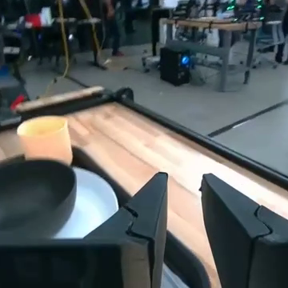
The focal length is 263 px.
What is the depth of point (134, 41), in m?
5.255
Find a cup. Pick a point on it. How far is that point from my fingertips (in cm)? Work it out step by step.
Where the fingertips would meet: at (191, 188), depth ≈ 10.9 cm
Cup: at (44, 138), depth ≈ 44.4 cm
Forward = object depth − fingertip depth = 44.4 − 10.9 = 33.5 cm
Right of the fingertips ≈ -21.5 cm
Down from the fingertips ≈ -2.7 cm
Straight-line distance = √(forward² + right² + down²) = √(33.5² + (-21.5)² + (-2.7)²) = 39.9 cm
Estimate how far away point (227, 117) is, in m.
2.936
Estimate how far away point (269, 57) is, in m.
4.840
